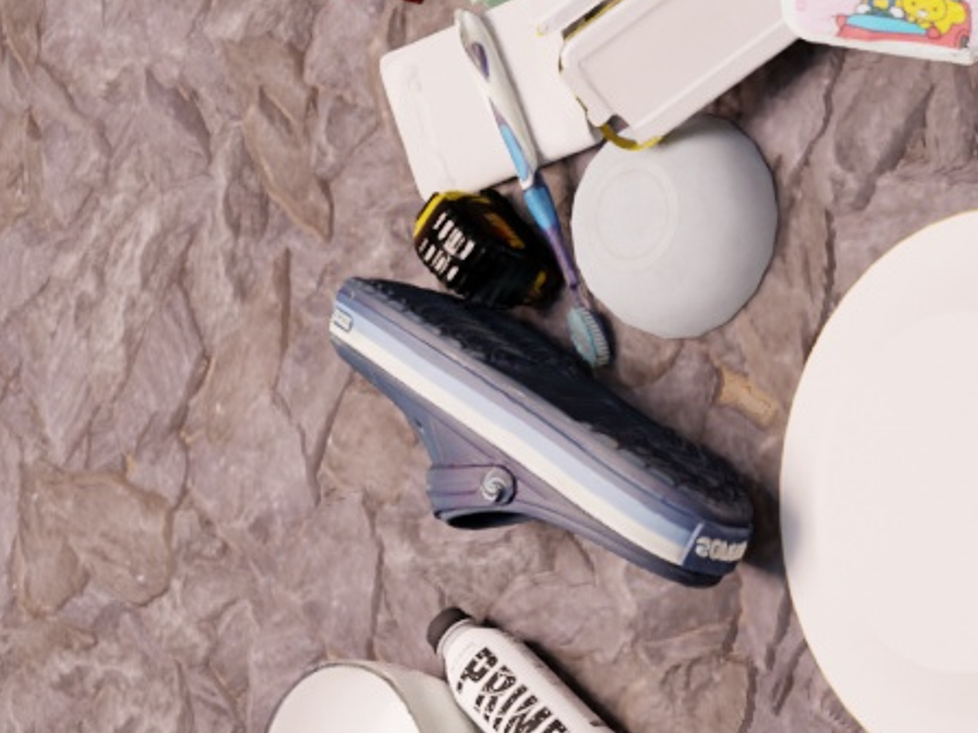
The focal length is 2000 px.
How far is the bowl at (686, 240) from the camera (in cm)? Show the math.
Edge pixels: (689, 122), (687, 339)
Real span ≈ 9.9 cm
Span in the image = √((689 - 687)² + (339 - 122)²) = 217 px
Depth = focal length × real span / span in the image = 2000 × 9.9 / 217 = 91.2 cm
